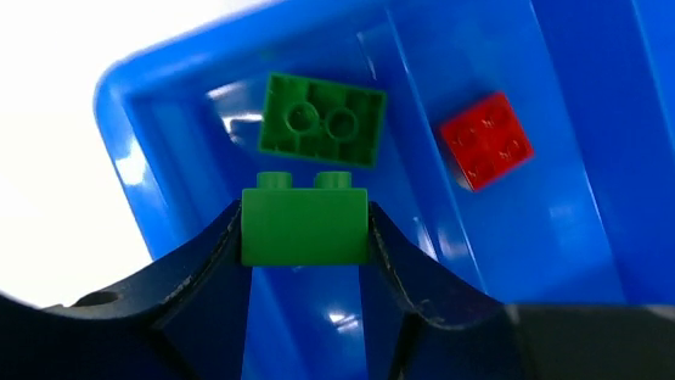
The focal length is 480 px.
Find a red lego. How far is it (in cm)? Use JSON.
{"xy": [488, 141], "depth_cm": 20.2}
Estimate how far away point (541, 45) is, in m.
0.219
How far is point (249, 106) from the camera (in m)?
0.209
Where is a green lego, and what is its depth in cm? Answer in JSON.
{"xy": [314, 118], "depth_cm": 19.1}
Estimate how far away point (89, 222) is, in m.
0.214
